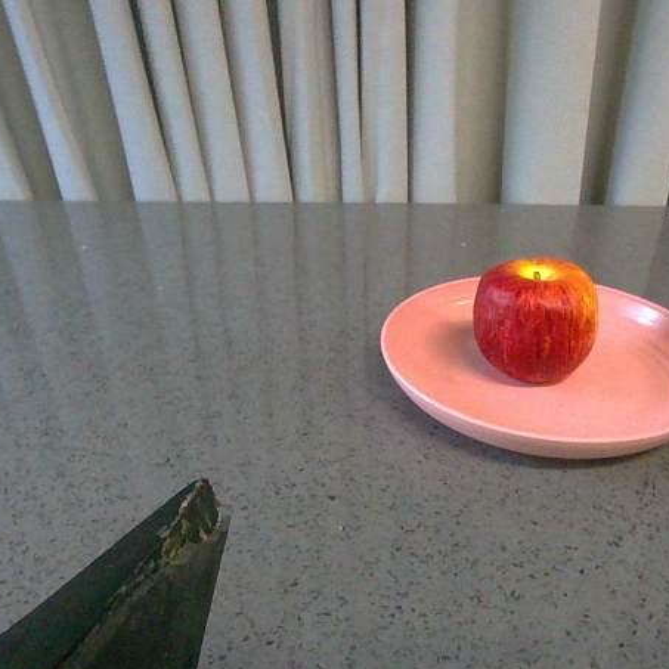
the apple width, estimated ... 68 mm
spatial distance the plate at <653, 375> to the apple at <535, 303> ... 100 mm
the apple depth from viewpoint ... 309 mm
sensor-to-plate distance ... 352 mm
